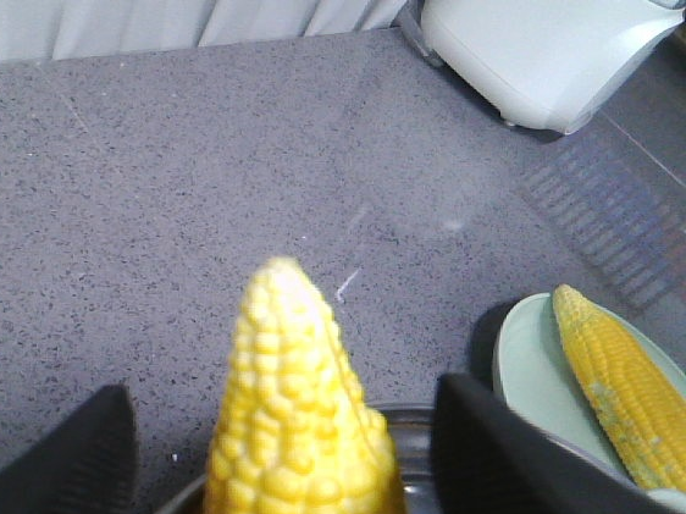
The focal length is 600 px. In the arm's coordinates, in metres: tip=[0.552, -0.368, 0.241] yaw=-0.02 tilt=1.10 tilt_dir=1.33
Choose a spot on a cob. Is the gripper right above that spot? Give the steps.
Cob: pixel (639, 408)
Going straight down, the gripper lands at: (283, 416)
Error right in the image ≈ 0.295 m
Error up in the image ≈ 0.112 m
Image right, in the arm's axes = (cos(yaw), sin(yaw)) = (cos(-0.02), sin(-0.02)) = (1.000, -0.020)
Image up, in the arm's axes = (-sin(yaw), cos(yaw)) = (0.020, 1.000)
Move = error right × image right + error up × image up = 0.295 × (1.000, -0.020) + 0.112 × (0.020, 1.000) = (0.297, 0.106) m
New position = tip + move = (0.552, -0.368) + (0.297, 0.106) = (0.849, -0.262) m
Distance to move = √(0.297² + 0.106²) = 0.315 m
Lined up (within 0.02 m)? 0.315 ≥ 0.02, so no
